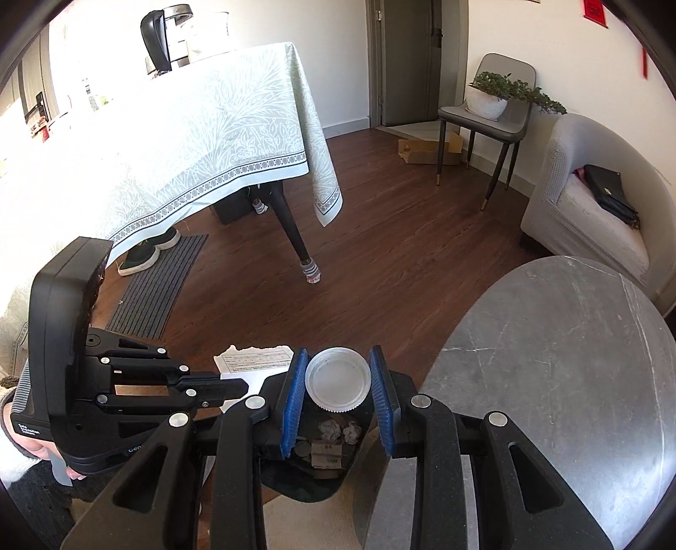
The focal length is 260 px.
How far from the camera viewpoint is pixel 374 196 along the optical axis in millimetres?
1208

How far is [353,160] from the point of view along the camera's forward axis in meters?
1.51

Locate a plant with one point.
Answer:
(501, 86)

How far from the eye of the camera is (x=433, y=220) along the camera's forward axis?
1069 millimetres

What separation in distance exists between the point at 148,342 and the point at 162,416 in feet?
2.94

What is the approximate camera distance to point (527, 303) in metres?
0.17

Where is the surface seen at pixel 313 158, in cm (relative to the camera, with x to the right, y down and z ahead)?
(-5.0, -26.3, 49.3)

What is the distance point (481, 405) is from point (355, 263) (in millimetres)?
813

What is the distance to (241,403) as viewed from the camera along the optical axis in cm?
7.4

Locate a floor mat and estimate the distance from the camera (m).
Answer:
(156, 284), 0.940 m

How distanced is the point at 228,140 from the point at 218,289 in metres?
0.63

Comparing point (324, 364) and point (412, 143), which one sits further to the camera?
point (412, 143)

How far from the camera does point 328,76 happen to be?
147.5 cm

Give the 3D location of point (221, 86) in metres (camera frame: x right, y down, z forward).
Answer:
(-0.198, -0.337, 0.312)

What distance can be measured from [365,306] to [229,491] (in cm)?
77.8

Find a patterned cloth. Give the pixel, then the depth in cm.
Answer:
[189,139], 34.4 cm

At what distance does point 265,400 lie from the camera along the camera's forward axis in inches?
3.07

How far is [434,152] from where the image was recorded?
1.39 metres

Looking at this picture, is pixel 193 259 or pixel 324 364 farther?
pixel 193 259

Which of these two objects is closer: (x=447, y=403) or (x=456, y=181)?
(x=447, y=403)

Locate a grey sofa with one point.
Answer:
[592,211]

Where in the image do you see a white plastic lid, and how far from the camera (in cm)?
(338,378), 11.3 cm
